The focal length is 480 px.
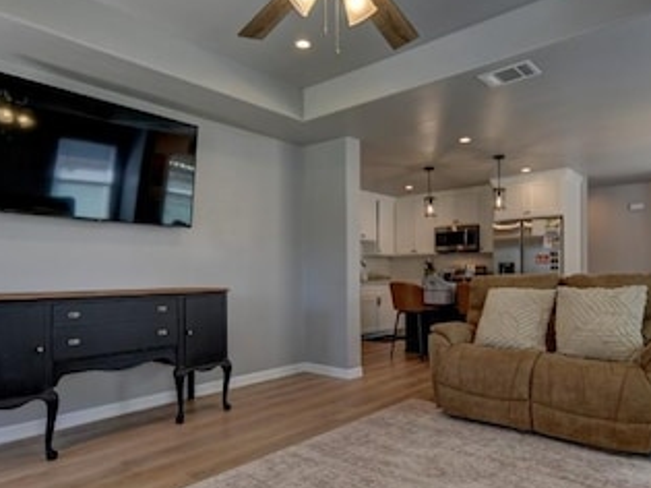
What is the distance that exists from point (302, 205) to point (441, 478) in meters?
3.35

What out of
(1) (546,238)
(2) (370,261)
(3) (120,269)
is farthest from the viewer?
(2) (370,261)

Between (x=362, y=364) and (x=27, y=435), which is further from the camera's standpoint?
(x=362, y=364)

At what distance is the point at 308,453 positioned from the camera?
2645mm

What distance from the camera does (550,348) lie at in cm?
329

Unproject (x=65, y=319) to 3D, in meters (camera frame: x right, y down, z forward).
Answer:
(-1.54, 0.46, 2.78)

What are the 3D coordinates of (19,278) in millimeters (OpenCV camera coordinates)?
(-2019, 239, 3124)

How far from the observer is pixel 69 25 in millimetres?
2884

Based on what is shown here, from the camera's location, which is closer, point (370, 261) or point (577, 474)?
point (577, 474)

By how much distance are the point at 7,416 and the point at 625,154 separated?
21.2ft

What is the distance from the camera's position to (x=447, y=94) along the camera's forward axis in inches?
147

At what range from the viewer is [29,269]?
3.18 metres

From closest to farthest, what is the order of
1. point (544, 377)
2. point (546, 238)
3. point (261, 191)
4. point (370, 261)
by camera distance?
point (544, 377) → point (261, 191) → point (546, 238) → point (370, 261)

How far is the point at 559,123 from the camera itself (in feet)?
14.8

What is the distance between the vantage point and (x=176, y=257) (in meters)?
4.05

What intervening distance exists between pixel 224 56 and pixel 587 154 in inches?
168

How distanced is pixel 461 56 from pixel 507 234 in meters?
3.98

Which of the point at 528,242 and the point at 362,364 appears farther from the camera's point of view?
the point at 528,242

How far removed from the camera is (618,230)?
7.34m

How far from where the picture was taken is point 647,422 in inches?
99.4

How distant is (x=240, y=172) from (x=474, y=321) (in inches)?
98.4

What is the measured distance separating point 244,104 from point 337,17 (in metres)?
1.10

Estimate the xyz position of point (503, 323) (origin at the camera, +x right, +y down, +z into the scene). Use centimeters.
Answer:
(123, 57, 330)
